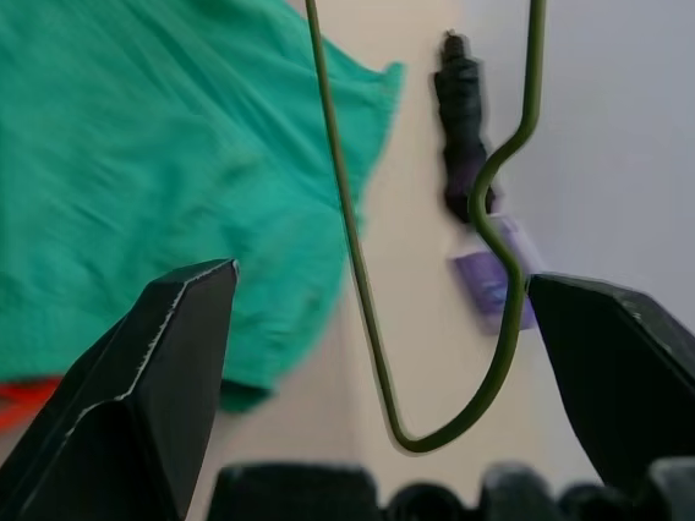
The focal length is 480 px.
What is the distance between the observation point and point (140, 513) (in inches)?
2.55

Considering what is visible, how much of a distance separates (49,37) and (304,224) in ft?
0.593

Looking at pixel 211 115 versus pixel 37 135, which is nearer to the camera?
pixel 37 135

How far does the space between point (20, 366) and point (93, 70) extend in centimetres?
16.5

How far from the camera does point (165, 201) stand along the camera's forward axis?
25.4 centimetres

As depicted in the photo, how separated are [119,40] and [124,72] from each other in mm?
24

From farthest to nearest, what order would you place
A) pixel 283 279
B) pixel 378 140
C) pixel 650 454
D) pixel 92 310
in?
pixel 378 140 → pixel 283 279 → pixel 92 310 → pixel 650 454

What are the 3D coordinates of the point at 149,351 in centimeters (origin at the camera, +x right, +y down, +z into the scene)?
(-2.6, 1.2, 6.4)

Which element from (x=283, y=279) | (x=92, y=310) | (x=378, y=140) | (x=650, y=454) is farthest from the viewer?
(x=378, y=140)

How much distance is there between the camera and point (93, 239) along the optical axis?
214 millimetres

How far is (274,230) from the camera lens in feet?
1.041

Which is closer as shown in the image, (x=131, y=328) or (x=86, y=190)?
(x=131, y=328)

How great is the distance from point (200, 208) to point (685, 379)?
0.813 ft

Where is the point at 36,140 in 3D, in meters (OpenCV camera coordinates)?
(-0.139, -0.054, 0.215)

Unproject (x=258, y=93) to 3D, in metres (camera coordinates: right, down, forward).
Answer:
(-0.066, -0.125, 0.361)

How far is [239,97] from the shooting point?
0.347 m

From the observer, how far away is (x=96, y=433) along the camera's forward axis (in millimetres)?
57

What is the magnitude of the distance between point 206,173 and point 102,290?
0.105 meters

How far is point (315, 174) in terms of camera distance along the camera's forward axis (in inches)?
15.27

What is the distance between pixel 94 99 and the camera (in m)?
0.250

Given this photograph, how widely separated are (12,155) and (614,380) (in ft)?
0.766

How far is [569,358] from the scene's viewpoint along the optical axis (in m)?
0.086

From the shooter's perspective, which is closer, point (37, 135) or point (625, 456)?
point (625, 456)
